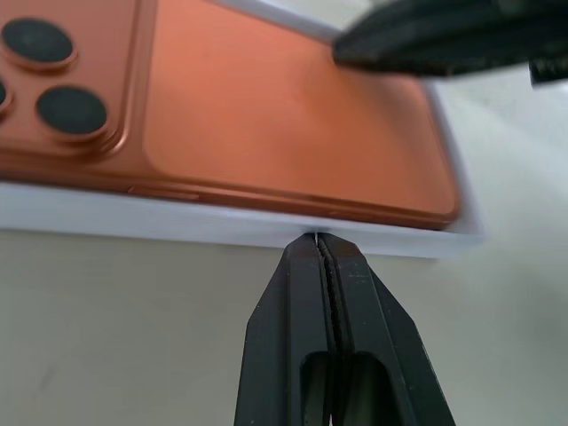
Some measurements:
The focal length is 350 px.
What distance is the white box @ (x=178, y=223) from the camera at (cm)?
8.9 cm.

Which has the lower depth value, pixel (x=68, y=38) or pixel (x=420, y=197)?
Pixel (x=68, y=38).

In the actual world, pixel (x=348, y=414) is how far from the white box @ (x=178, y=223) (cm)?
5.7 cm.

